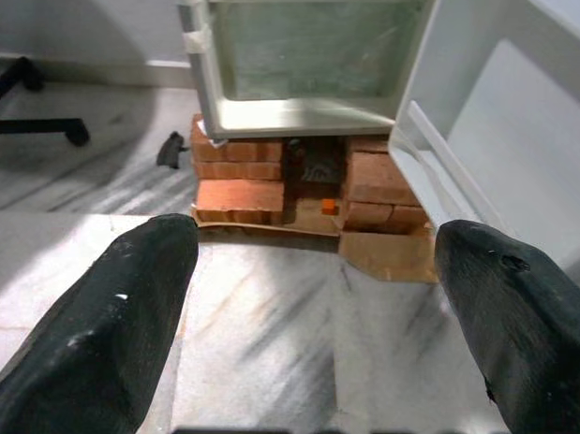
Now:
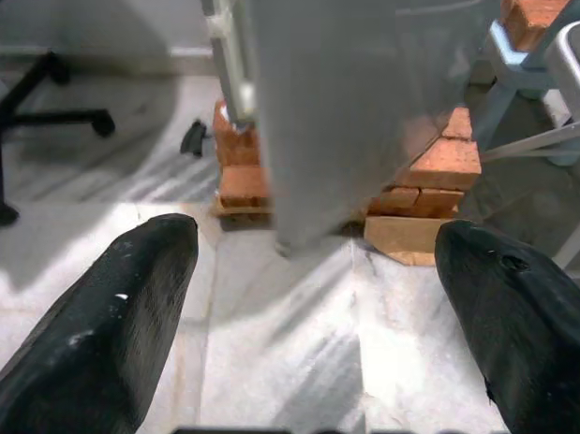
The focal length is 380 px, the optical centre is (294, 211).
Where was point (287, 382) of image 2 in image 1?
[261, 398]
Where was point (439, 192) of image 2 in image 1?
[412, 209]
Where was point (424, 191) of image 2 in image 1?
[397, 208]
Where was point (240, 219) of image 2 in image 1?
[216, 232]
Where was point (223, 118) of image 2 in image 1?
[200, 131]
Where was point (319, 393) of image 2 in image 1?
[294, 409]
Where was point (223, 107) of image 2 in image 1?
[201, 120]
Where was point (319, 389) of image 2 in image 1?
[294, 405]
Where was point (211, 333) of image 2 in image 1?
[184, 349]
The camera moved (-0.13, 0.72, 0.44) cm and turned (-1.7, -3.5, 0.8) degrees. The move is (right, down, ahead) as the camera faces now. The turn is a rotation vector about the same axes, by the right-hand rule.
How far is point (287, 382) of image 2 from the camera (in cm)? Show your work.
Same point in image 1: (261, 398)
Lens distortion: small
Without the rotation = (261, 398) rotated by (1.7, 3.5, -0.8) degrees = (287, 384)
Disparity in y = 384 - 382 = 2 px, too small to triangulate
Estimated depth ≈ 72.9 cm
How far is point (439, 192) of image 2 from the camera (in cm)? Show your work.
Same point in image 1: (412, 209)
Lens distortion: small
Without the rotation = (412, 209) rotated by (1.7, 3.5, -0.8) degrees = (438, 196)
Disparity in y = 196 - 192 = 4 px, too small to triangulate
Estimated depth ≈ 79.8 cm
